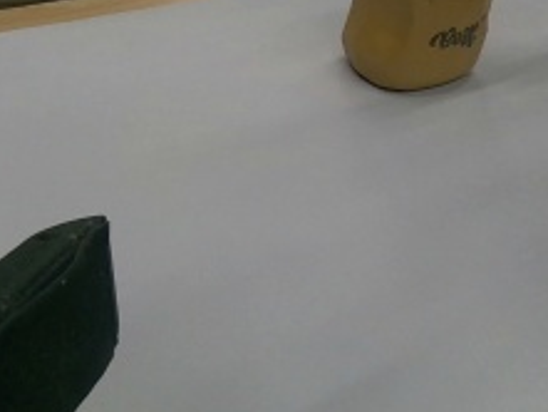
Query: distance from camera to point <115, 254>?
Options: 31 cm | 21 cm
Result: 21 cm
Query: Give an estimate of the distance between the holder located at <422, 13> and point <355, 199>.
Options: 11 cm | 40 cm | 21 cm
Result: 11 cm
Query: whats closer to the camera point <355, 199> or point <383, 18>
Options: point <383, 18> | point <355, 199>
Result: point <355, 199>
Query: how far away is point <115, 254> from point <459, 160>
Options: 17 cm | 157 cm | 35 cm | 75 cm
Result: 17 cm
